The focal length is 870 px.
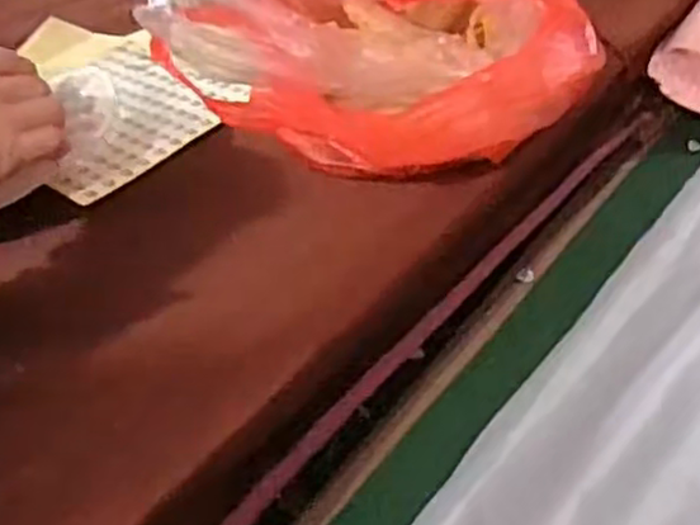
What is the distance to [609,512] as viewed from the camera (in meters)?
0.449

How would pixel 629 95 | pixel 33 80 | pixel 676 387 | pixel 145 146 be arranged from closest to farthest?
1. pixel 676 387
2. pixel 33 80
3. pixel 145 146
4. pixel 629 95

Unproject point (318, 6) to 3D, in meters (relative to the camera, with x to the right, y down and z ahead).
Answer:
(-0.020, -0.180, 0.626)

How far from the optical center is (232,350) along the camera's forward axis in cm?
47.2

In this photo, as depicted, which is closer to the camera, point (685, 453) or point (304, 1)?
point (685, 453)

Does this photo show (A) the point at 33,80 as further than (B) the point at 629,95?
No

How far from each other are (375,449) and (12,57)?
0.316 metres

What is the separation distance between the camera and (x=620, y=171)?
694 millimetres

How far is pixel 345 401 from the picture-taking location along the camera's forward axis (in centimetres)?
46.8

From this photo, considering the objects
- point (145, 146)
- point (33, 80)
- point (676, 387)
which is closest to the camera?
point (676, 387)

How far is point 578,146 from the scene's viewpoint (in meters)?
0.614

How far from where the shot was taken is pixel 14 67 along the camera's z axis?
54.6cm

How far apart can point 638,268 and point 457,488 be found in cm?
20.2

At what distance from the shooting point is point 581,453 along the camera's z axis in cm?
47.3

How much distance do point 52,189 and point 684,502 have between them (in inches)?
16.92

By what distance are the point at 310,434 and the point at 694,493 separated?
0.688 feet

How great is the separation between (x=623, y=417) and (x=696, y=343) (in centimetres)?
7.9

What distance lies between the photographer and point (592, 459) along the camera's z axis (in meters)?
0.469

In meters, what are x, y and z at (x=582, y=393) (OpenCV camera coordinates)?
(0.137, 0.077, 0.496)

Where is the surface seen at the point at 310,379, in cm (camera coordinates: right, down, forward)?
(-2.0, 6.1, 45.6)

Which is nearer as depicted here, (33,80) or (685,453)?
(685,453)

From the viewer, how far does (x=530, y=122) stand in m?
0.509

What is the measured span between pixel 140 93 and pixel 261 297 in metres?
0.273
